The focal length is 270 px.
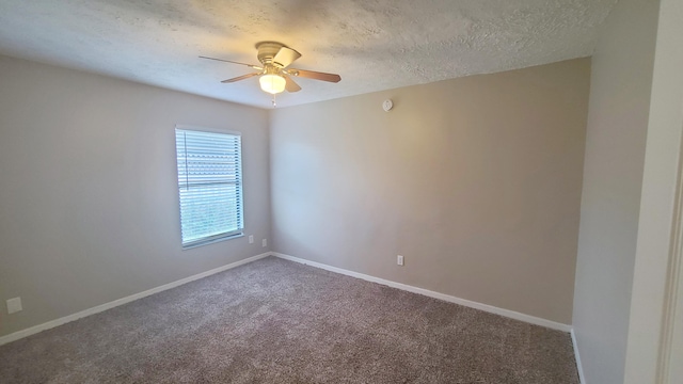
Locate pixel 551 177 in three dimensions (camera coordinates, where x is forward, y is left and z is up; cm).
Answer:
(236, -182, 13)

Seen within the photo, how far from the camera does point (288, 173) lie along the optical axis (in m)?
4.20

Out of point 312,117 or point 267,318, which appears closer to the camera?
point 267,318

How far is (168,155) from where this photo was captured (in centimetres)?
322

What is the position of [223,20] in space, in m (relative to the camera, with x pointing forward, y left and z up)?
(1.70, 0.74, 1.07)

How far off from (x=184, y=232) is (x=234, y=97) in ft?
6.06

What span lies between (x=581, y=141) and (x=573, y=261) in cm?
101

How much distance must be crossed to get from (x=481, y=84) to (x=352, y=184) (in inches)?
70.6

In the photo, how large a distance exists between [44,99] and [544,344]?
4.76 metres

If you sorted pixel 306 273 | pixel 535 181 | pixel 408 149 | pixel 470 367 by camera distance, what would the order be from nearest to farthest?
pixel 470 367, pixel 535 181, pixel 408 149, pixel 306 273

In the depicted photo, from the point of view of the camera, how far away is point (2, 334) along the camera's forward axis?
2250mm

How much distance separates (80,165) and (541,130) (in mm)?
4265

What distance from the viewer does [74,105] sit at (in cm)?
255

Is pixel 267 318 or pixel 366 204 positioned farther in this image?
pixel 366 204

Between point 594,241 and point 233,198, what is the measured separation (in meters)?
3.94

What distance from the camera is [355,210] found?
3.57 m

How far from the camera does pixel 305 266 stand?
4004 mm

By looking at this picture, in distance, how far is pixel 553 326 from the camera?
2.43 metres

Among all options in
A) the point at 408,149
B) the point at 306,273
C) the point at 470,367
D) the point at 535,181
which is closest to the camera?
the point at 470,367

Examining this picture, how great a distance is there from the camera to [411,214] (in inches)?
123

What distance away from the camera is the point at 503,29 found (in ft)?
5.90

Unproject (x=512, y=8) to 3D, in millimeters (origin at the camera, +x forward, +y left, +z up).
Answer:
(1559, -983, 1056)

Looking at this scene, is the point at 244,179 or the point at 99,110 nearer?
the point at 99,110
